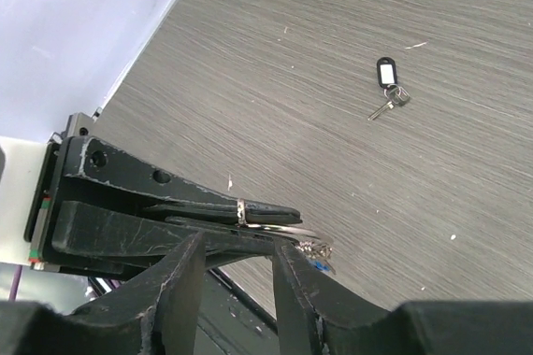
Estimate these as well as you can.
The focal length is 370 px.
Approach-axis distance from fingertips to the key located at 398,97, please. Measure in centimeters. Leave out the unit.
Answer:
29.5
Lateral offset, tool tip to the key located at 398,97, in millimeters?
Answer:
right 187
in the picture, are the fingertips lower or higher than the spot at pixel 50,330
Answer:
higher
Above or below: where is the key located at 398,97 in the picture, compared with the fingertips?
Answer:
above
